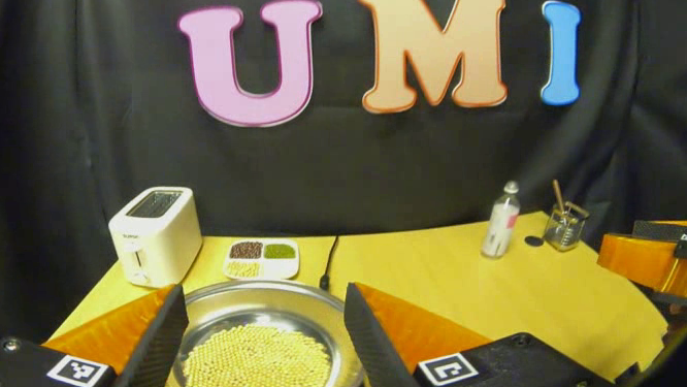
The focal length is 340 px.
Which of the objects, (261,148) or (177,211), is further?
(261,148)

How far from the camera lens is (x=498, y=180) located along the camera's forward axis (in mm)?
794

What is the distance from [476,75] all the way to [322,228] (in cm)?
54.0

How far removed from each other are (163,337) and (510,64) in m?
0.800

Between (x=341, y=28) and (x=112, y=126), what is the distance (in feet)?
1.911

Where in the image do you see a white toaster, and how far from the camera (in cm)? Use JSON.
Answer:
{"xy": [156, 236], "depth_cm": 50.0}

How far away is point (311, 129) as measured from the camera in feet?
2.204

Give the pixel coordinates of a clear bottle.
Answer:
[500,221]

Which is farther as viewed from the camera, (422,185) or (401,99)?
(422,185)

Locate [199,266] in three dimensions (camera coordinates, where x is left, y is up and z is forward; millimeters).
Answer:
(296, -188, 643)

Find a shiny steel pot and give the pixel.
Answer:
[257, 365]

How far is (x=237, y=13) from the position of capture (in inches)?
21.31

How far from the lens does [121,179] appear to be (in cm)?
67.5

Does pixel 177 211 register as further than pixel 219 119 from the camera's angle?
No

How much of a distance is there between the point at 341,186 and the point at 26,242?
2.446 ft

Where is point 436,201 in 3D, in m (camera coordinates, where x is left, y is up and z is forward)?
(-0.234, -0.029, 0.803)

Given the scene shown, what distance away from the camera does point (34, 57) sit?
0.397 m

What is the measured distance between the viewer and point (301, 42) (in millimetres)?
576

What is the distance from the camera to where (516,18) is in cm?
57.7

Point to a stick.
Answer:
(558, 195)

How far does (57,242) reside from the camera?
0.559m
